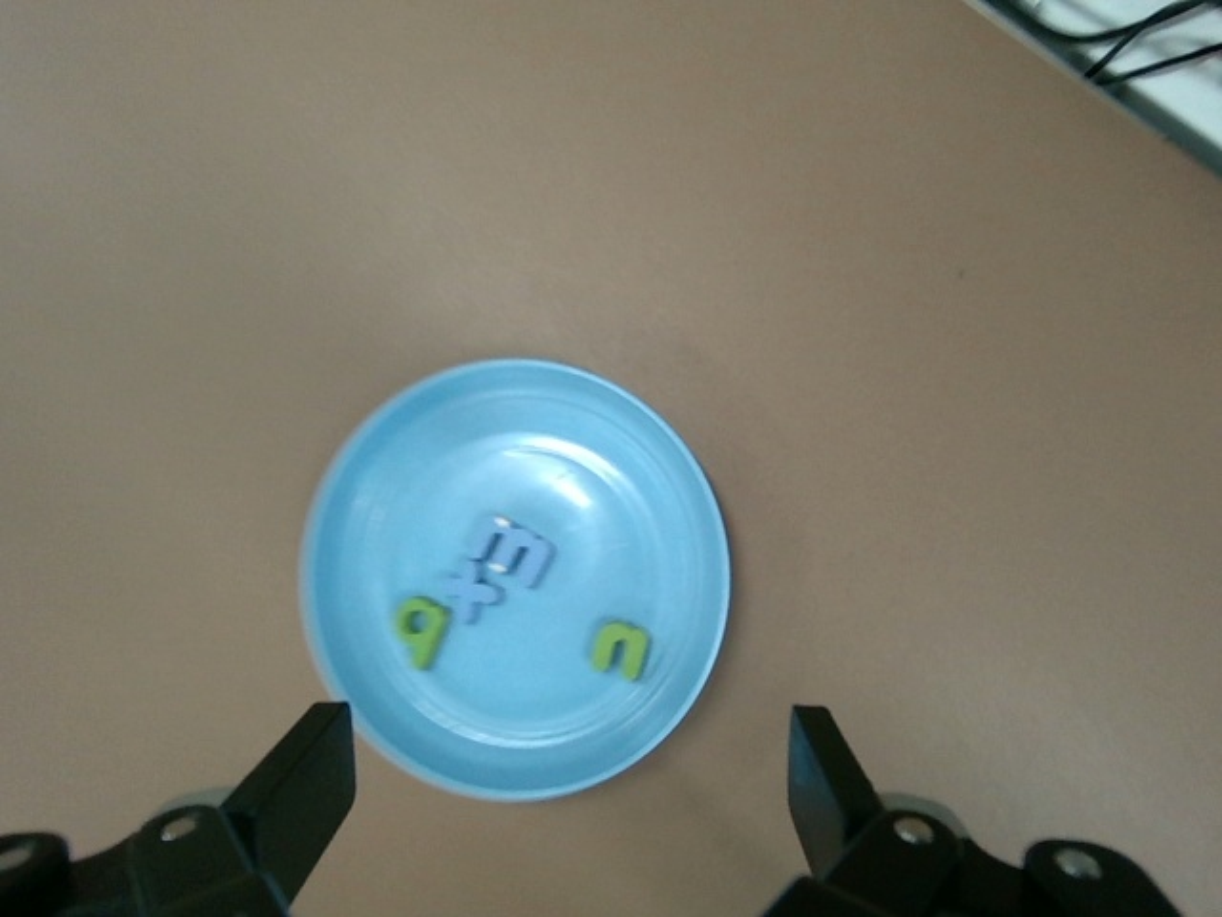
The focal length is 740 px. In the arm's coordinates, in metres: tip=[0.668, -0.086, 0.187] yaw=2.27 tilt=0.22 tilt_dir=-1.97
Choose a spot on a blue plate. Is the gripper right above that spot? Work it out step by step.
Blue plate: pixel (361, 631)
Going straight down, the gripper lands at: (636, 643)
Error right in the image ≈ -0.133 m
Error up in the image ≈ 0.006 m
Image right, in the arm's axes = (cos(yaw), sin(yaw)) = (cos(2.27), sin(2.27)) = (-0.644, 0.765)
Image up, in the arm's axes = (-sin(yaw), cos(yaw)) = (-0.765, -0.644)
Move = error right × image right + error up × image up = -0.133 × (-0.644, 0.765) + 0.006 × (-0.765, -0.644) = (0.081, -0.106) m
New position = tip + move = (0.668, -0.086) + (0.081, -0.106) = (0.749, -0.192) m
Distance to move = √(0.081² + (-0.106)²) = 0.133 m
Lined up (within 0.02 m)? 0.133 ≥ 0.02, so no
